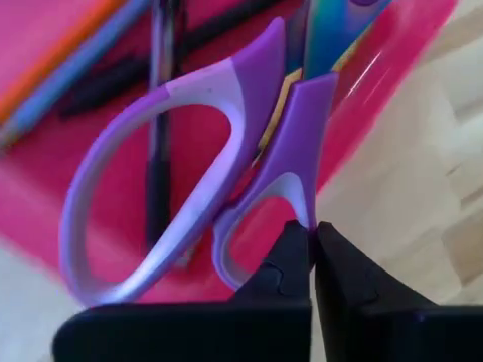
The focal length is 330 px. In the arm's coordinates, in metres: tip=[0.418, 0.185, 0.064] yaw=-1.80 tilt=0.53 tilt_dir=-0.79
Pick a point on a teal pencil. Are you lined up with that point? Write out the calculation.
Teal pencil: pixel (25, 119)
Where the gripper would land: (276, 232)
Gap right in the picture: about -0.104 m
Gap up in the picture: about 0.047 m
Picture right, in the arm's axes = (cos(yaw), sin(yaw)) = (cos(-1.80), sin(-1.80)) = (-0.227, -0.974)
Picture up, in the arm's axes = (-sin(yaw), cos(yaw)) = (0.974, -0.227)
Move = gap right * picture right + gap up * picture up = -0.104 * (-0.227, -0.974) + 0.047 * (0.974, -0.227) = (0.069, 0.091) m
Target = tip + move = (0.418, 0.185) + (0.069, 0.091) = (0.487, 0.276) m
Distance to move = sqrt(0.069^2 + 0.091^2) = 0.114 m
Lined up (within 0.02 m)? 0.114 >= 0.02, so no
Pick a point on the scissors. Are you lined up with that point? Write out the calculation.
Scissors: pixel (235, 85)
Where the gripper would land: (276, 232)
Gap right in the picture: about -0.029 m
Gap up in the picture: about 0.042 m
Picture right, in the arm's axes = (cos(yaw), sin(yaw)) = (cos(-1.80), sin(-1.80)) = (-0.227, -0.974)
Picture up, in the arm's axes = (-sin(yaw), cos(yaw)) = (0.974, -0.227)
Move = gap right * picture right + gap up * picture up = -0.029 * (-0.227, -0.974) + 0.042 * (0.974, -0.227) = (0.047, 0.019) m
Target = tip + move = (0.418, 0.185) + (0.047, 0.019) = (0.465, 0.204) m
Distance to move = sqrt(0.047^2 + 0.019^2) = 0.051 m
Lined up (within 0.02 m)? 0.051 >= 0.02, so no
